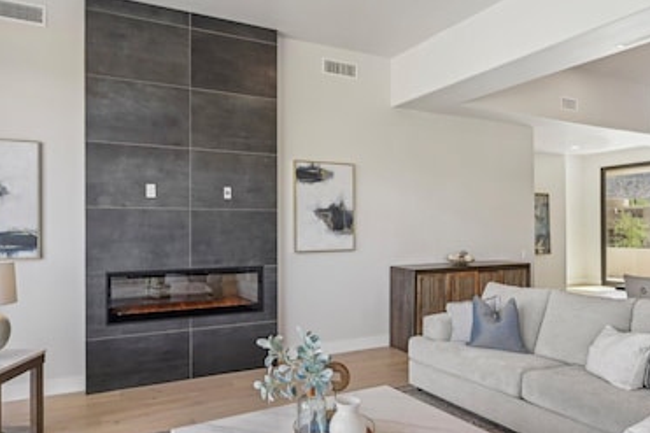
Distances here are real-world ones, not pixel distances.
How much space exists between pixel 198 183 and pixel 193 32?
1.37m

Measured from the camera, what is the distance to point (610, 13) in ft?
11.3

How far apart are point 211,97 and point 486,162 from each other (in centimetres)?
375

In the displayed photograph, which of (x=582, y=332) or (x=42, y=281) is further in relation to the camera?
(x=42, y=281)

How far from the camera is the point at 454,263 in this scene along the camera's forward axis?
18.8 ft

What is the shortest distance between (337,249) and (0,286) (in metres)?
3.21

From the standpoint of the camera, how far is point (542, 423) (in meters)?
2.77

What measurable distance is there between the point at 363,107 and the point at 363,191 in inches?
37.2

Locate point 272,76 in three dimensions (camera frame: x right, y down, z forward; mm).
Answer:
(-535, -1381, 4823)

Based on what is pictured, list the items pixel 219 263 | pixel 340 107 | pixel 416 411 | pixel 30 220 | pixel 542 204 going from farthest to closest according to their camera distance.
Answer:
pixel 542 204, pixel 340 107, pixel 219 263, pixel 30 220, pixel 416 411

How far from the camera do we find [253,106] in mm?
4705

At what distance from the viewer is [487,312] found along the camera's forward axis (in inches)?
140

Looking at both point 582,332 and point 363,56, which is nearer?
point 582,332

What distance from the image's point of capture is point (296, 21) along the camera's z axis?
4668mm

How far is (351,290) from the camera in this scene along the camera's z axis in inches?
208

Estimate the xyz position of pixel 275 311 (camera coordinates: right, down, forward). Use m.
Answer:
(-0.50, 0.95, 4.69)

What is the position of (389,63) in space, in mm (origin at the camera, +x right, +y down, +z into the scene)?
(737, -1751, 5687)

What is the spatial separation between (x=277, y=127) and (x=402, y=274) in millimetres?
2116

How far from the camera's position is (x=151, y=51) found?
13.8ft

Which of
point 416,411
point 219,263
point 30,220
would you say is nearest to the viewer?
point 416,411

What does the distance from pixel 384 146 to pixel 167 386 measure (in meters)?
3.47

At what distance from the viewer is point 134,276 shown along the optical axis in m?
4.06

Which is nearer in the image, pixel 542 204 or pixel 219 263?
pixel 219 263
